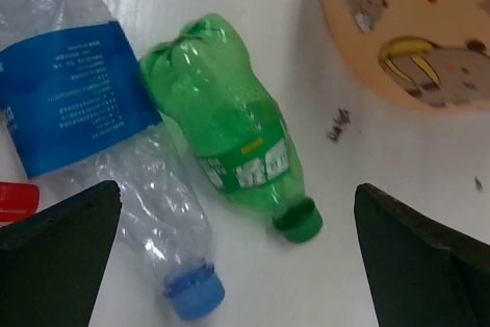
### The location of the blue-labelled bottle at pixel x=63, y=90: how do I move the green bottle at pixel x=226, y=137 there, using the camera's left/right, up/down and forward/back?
Left 0.077 meters, up 0.023 meters, back 0.028 meters.

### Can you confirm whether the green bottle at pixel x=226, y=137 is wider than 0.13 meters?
No.

